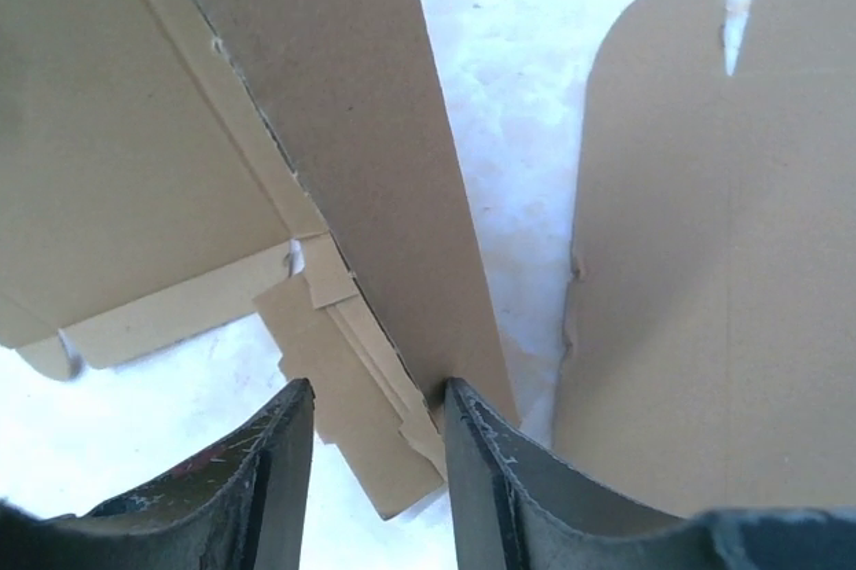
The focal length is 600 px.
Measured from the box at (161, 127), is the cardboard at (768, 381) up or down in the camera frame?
Down
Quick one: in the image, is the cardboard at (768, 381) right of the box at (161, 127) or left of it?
Right
